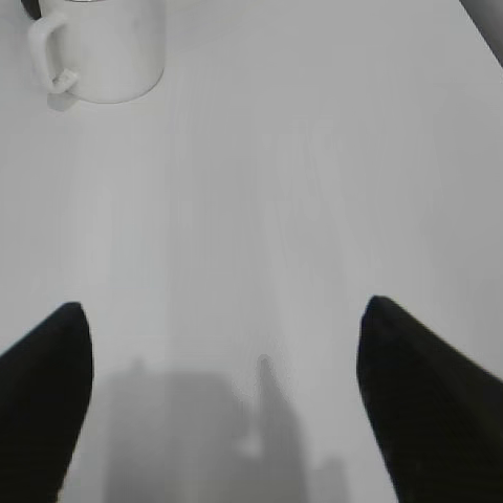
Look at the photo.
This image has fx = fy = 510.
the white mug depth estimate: 36 cm
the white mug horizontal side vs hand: left
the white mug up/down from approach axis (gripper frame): up by 4 cm
